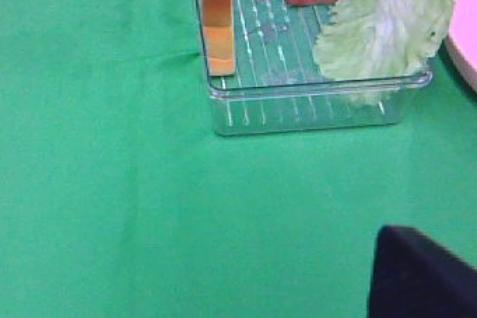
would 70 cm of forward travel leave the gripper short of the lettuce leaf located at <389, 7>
No

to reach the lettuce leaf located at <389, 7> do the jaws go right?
Yes

